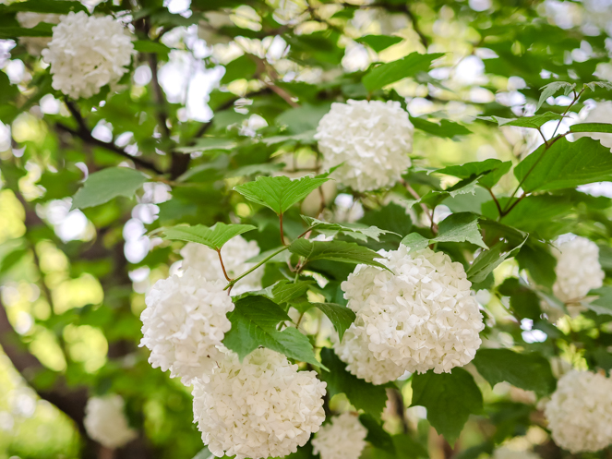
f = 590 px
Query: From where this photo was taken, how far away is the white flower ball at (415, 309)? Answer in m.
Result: around 0.324 meters
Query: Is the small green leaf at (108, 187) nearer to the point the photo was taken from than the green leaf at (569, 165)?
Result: no
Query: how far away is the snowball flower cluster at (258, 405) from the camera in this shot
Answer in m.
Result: around 0.311 meters
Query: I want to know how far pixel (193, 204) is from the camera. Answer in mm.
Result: around 488 millimeters
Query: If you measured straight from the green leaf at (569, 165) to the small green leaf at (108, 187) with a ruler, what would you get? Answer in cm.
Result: around 31.6 centimeters
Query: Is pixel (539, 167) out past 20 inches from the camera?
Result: no
